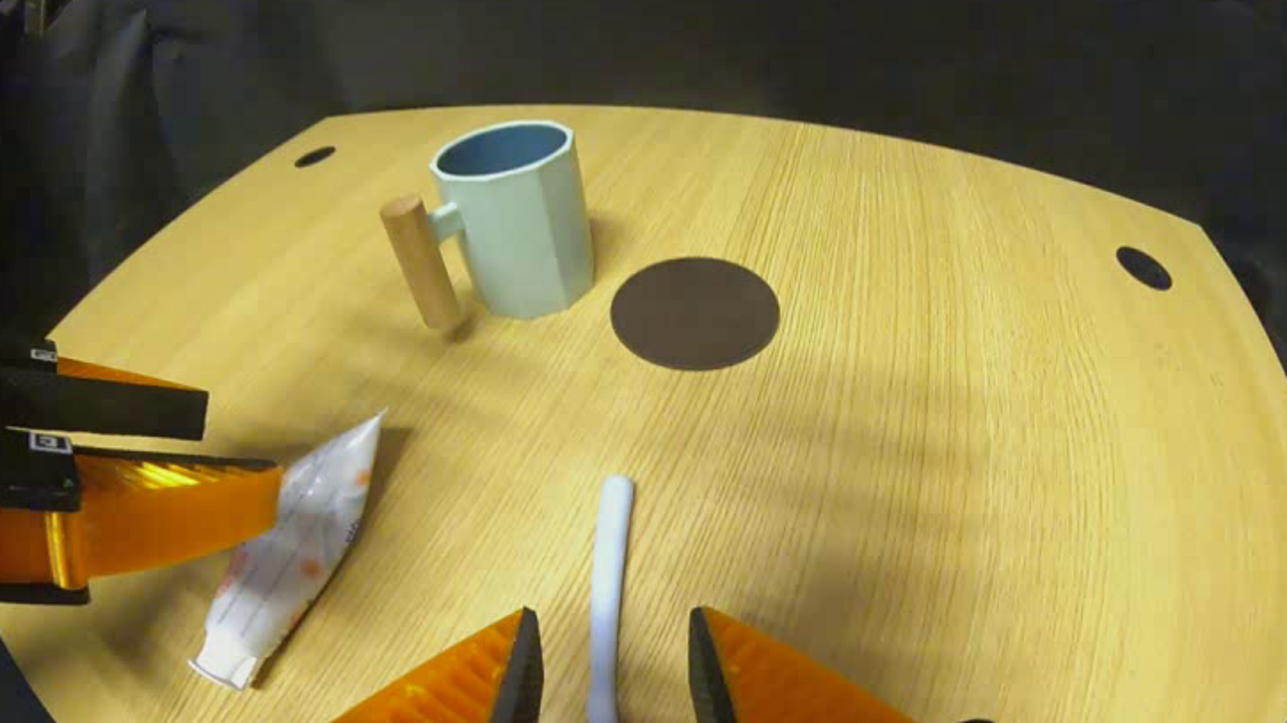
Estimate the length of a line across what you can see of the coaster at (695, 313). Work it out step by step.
Physical span ≈ 8.7 cm
Edge pixels: (610, 315), (779, 315)
Apparent span = 779 − 610 = 169 px
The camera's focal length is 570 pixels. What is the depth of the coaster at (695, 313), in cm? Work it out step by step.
Depth = focal length × physical span ÷ apparent span = 570 × 8.7 ÷ 169 = 29.3 cm
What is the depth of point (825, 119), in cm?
42.8
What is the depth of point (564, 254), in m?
0.277
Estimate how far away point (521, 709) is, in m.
0.101
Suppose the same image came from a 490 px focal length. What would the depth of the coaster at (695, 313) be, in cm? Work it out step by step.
Depth = focal length × physical span ÷ apparent span = 490 × 8.7 ÷ 169 = 25.2 cm
